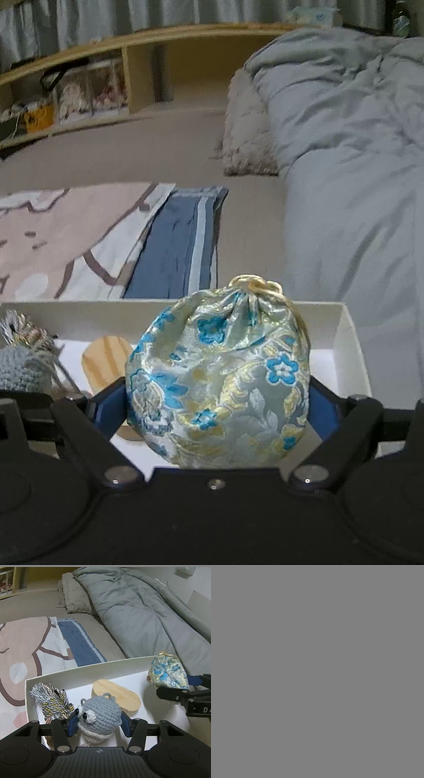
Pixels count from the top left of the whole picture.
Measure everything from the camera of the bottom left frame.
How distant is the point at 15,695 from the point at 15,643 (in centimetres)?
17.0

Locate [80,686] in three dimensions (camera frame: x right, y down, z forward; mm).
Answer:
(-46, 26, 221)

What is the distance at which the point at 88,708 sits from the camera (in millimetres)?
121

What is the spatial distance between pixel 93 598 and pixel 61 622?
7.97 inches

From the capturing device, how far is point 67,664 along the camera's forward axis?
0.251 m

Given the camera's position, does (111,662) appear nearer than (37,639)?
Yes

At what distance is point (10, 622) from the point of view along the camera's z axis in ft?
1.004

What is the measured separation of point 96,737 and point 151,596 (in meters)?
0.604

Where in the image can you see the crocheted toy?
(99, 716)

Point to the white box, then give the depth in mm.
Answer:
(83, 671), 204 mm

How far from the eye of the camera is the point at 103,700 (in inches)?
5.04

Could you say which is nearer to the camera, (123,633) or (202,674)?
(202,674)

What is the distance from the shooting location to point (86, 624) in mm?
467

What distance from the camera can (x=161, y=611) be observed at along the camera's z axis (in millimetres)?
398

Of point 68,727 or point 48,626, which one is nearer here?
point 68,727

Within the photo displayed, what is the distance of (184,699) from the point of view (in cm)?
12.3

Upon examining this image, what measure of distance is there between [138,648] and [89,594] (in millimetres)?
368

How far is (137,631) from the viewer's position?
0.353m

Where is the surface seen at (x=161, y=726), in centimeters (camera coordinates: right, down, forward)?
(4.6, 4.2, 8.3)
